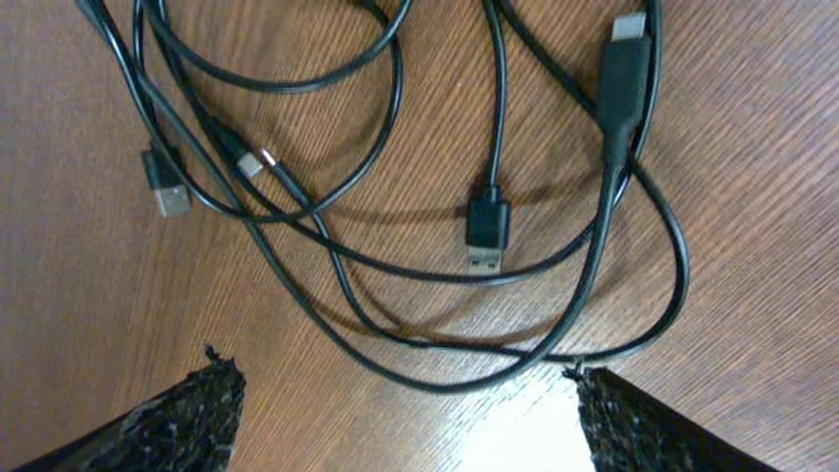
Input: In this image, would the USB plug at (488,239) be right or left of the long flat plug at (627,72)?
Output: left
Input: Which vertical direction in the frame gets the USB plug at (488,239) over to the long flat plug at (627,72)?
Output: up
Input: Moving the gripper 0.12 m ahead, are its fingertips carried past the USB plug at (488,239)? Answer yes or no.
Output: yes
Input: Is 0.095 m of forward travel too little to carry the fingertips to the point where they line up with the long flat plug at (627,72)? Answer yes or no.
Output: no
